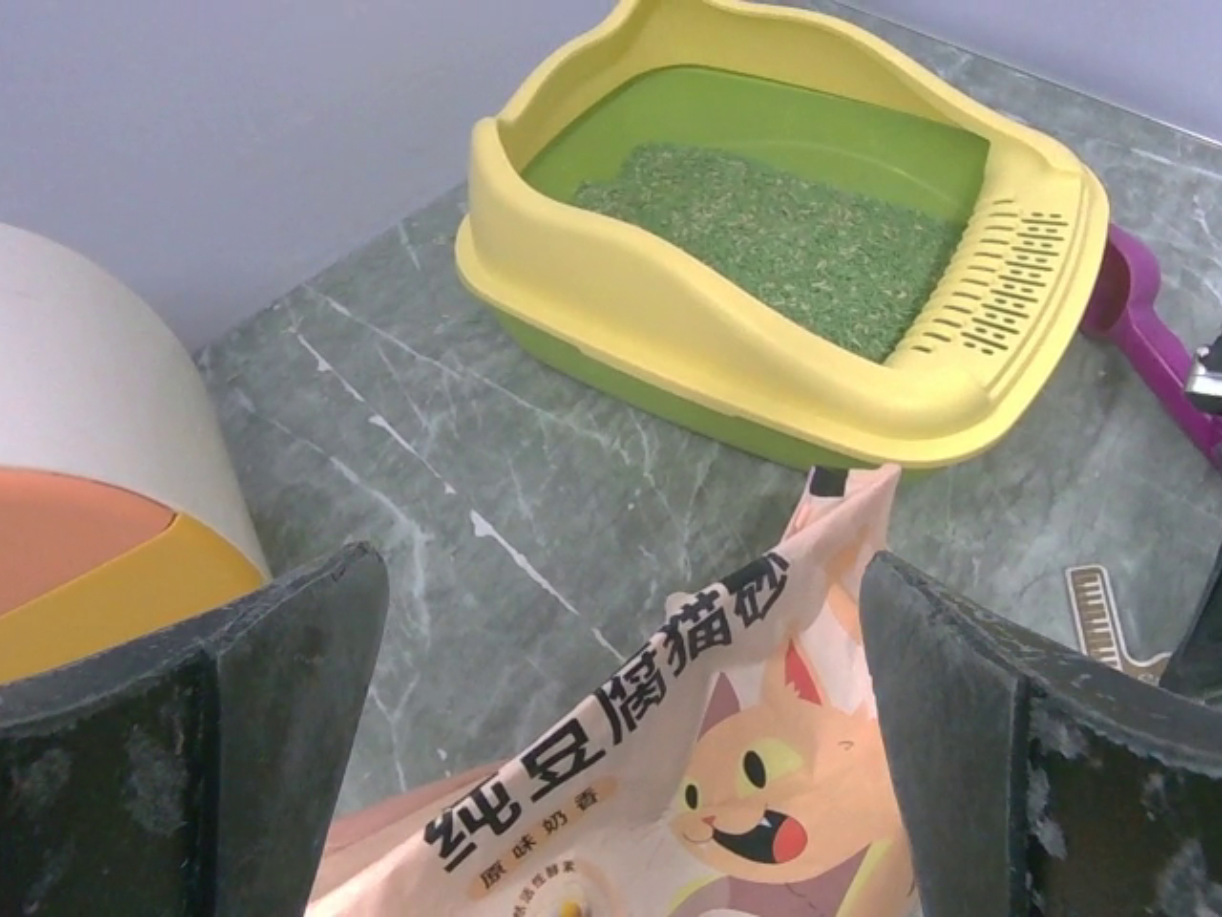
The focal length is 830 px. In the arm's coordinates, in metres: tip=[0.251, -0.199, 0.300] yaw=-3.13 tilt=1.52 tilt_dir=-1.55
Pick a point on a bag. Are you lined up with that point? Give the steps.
Bag: at (694, 803)
Where the gripper would land if lowered straight down: (687, 808)
Offset right in the image ≈ 0.003 m
Offset up in the image ≈ 0.002 m
Image right, in the arm's axes = (cos(yaw), sin(yaw)) = (cos(-3.13), sin(-3.13)) = (-1.000, -0.012)
Image up, in the arm's axes = (-sin(yaw), cos(yaw)) = (0.012, -1.000)
Move = offset right × image right + offset up × image up = 0.003 × (-1.000, -0.012) + 0.002 × (0.012, -1.000) = (-0.003, -0.002) m
New position = tip + move = (0.251, -0.199) + (-0.003, -0.002) = (0.248, -0.201) m
Distance to move = √((-0.003)² + (-0.002)²) = 0.004 m
Lined up (within 0.02 m)? 0.004 < 0.02, so yes
